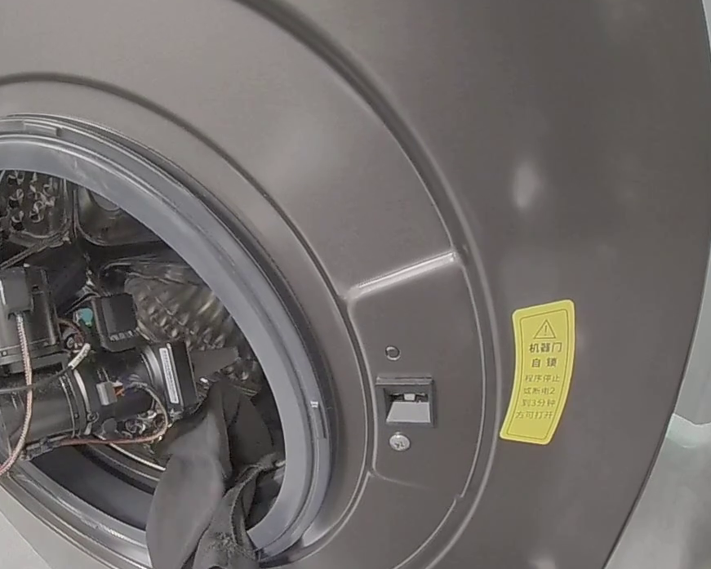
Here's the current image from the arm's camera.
Need the farther of the spot at column 477, row 556 and the spot at column 576, row 416 from the camera. Tell me briefly. It would be the spot at column 477, row 556.
Let me know the depth of the spot at column 540, row 420. Measure in metres. Tell me briefly. Looks like 0.149 m.
Check: the spot at column 171, row 126 nearer than 0.2 m to camera? (yes/no) Yes.
Which one is closer up, the spot at column 309, row 41 or the spot at column 397, row 363? Tell me briefly. the spot at column 309, row 41
Is the spot at column 482, row 250 more distant from the camera than 0.07 m? (yes/no) Yes.
